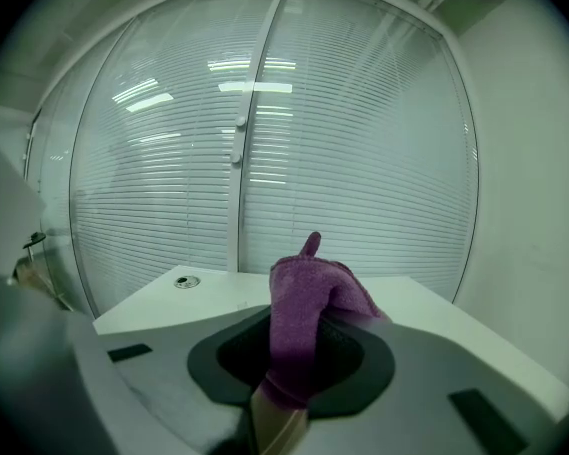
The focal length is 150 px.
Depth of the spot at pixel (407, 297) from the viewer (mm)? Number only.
347
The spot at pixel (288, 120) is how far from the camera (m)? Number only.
0.400
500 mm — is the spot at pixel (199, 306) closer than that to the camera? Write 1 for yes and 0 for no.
1
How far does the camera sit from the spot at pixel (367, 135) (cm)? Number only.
40.7
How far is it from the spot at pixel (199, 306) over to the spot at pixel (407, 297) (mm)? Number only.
548
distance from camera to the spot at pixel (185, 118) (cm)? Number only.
38.3
